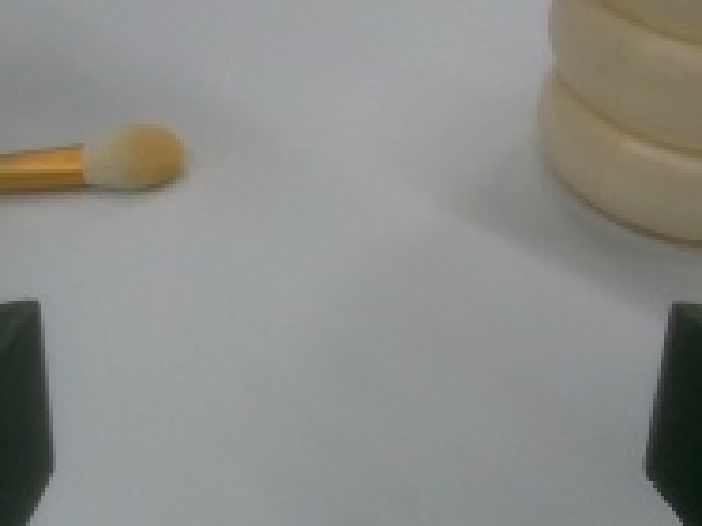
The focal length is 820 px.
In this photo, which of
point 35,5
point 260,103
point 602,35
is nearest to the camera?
point 602,35

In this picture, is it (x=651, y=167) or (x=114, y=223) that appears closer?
(x=651, y=167)

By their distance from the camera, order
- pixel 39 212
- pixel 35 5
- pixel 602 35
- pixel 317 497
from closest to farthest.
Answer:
pixel 317 497 → pixel 602 35 → pixel 39 212 → pixel 35 5

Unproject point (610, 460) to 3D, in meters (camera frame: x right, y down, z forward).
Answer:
(0.063, 0.049, 0.207)

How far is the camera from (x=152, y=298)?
253 millimetres

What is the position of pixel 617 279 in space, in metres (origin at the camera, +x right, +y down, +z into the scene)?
(0.079, 0.005, 0.252)

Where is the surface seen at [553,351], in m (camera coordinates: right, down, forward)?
(0.056, 0.025, 0.233)

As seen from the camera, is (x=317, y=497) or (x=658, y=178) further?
(x=658, y=178)

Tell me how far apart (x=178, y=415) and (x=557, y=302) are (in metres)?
0.115

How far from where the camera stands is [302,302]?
0.250 metres

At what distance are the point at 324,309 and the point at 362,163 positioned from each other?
72 millimetres

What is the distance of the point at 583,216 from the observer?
0.272m

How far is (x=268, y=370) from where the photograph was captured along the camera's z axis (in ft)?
0.757

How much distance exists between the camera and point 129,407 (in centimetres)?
22.3

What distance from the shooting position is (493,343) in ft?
0.771

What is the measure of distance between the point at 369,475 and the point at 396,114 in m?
0.159

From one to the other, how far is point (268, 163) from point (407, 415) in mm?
121

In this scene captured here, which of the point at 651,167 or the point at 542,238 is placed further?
the point at 542,238

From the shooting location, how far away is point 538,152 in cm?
29.7

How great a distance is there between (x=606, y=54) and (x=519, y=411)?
101 mm

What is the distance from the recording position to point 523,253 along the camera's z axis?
0.261m

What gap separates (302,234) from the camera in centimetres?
27.1

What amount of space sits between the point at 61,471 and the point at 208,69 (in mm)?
199
